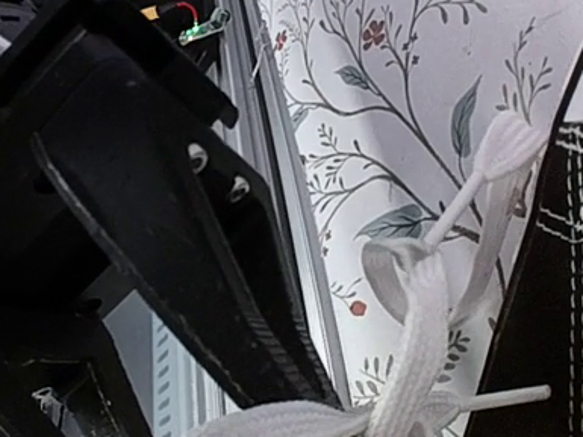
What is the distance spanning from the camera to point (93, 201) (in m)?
0.079

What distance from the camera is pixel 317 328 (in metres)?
0.205

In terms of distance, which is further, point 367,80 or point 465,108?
point 367,80

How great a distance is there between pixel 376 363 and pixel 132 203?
0.121 m

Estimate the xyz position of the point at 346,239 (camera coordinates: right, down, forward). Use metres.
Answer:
(0.022, 0.008, 0.206)

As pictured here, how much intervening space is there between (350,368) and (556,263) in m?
0.102

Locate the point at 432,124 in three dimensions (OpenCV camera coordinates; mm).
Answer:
(51, -33, 180)

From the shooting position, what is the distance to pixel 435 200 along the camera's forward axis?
171 mm

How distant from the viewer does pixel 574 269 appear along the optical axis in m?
0.091

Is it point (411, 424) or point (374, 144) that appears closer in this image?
point (411, 424)

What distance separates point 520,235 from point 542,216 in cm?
3.9

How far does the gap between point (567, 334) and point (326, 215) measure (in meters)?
0.137

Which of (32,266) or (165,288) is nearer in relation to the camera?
(165,288)

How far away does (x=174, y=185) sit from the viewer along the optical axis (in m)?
0.079

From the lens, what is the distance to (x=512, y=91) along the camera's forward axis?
0.500 ft

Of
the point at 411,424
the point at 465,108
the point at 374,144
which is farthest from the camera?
the point at 374,144

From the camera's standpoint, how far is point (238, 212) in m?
0.118

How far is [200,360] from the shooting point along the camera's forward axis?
80 millimetres

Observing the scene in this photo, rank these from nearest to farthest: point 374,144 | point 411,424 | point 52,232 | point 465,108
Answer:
point 411,424, point 52,232, point 465,108, point 374,144

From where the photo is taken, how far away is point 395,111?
19.9 cm

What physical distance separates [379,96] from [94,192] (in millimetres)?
154

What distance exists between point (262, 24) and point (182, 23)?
0.132m

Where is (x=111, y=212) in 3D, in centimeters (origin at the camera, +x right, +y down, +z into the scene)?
(-2.9, -0.1, 7.9)
